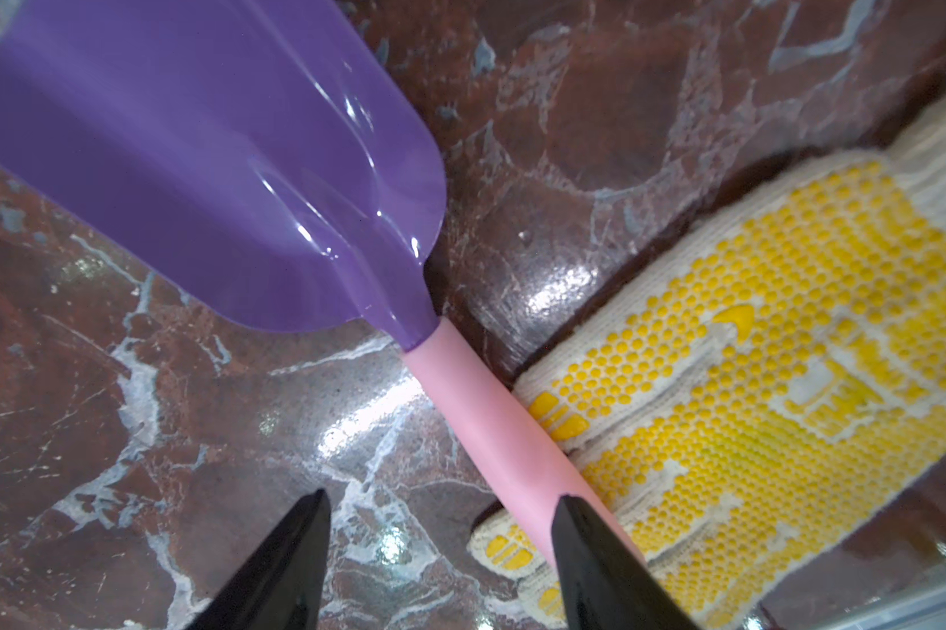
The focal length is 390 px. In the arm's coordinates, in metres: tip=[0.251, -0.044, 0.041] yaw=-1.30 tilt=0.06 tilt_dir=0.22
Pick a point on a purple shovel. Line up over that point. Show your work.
Purple shovel: pixel (200, 143)
Spot straight below the gripper: (441, 405)
Offset right in the image ≈ -0.054 m
Offset up in the image ≈ 0.078 m
Image right, in the arm's axes = (cos(yaw), sin(yaw)) = (cos(-1.30), sin(-1.30)) = (0.267, -0.964)
Image up, in the arm's axes = (-sin(yaw), cos(yaw)) = (0.964, 0.267)
Move = offset right × image right + offset up × image up = -0.054 × (0.267, -0.964) + 0.078 × (0.964, 0.267) = (0.061, 0.073) m
New position = tip + move = (0.251, -0.044) + (0.061, 0.073) = (0.312, 0.029) m
Distance to move = √(0.061² + 0.073²) = 0.095 m
Lined up before the move (within 0.02 m)? 0.095 ≥ 0.02, so no
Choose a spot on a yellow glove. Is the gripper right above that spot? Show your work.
Yellow glove: pixel (764, 362)
Spot straight below the gripper: (441, 405)
Offset right in the image ≈ 0.094 m
Offset up in the image ≈ 0.024 m
Image right, in the arm's axes = (cos(yaw), sin(yaw)) = (cos(-1.30), sin(-1.30)) = (0.267, -0.964)
Image up, in the arm's axes = (-sin(yaw), cos(yaw)) = (0.964, 0.267)
Move = offset right × image right + offset up × image up = 0.094 × (0.267, -0.964) + 0.024 × (0.964, 0.267) = (0.048, -0.084) m
New position = tip + move = (0.251, -0.044) + (0.048, -0.084) = (0.299, -0.128) m
Distance to move = √(0.048² + (-0.084)²) = 0.097 m
Lined up (within 0.02 m)? 0.097 ≥ 0.02, so no
